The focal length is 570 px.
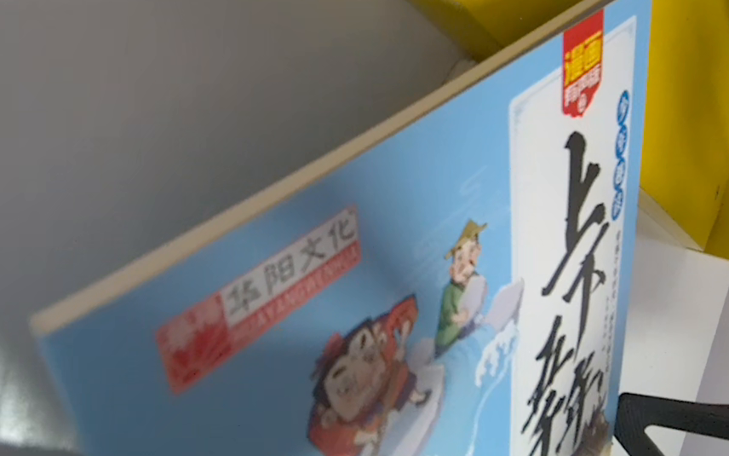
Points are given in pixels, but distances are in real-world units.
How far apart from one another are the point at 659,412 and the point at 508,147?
0.186 metres

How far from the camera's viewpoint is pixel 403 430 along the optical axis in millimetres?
118

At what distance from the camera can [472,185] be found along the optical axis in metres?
0.114

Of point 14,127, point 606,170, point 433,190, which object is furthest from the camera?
point 606,170

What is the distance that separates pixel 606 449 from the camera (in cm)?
24.8

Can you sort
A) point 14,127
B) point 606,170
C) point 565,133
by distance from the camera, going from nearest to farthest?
point 14,127 → point 565,133 → point 606,170

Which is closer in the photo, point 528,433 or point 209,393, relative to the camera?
point 209,393

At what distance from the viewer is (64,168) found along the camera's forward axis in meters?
0.074

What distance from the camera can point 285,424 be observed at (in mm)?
90

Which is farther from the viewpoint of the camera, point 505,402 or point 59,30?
point 505,402

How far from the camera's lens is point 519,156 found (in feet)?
0.416

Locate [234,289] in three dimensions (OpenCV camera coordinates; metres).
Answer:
(-0.018, 0.007, 0.075)

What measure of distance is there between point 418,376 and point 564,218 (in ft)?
0.207

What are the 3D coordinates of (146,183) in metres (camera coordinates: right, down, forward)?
(-0.033, -0.006, 0.084)

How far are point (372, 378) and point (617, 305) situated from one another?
0.135 m

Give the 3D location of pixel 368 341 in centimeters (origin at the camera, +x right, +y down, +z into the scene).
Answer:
(0.0, 1.8, 10.1)

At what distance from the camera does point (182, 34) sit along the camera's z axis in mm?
81

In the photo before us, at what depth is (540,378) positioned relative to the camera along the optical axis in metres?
0.169

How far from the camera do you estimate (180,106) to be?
0.276 feet

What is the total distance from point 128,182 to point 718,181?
1.347ft

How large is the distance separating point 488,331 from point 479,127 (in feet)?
0.158

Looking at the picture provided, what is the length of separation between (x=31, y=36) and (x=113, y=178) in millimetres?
21

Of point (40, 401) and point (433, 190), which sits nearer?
point (40, 401)
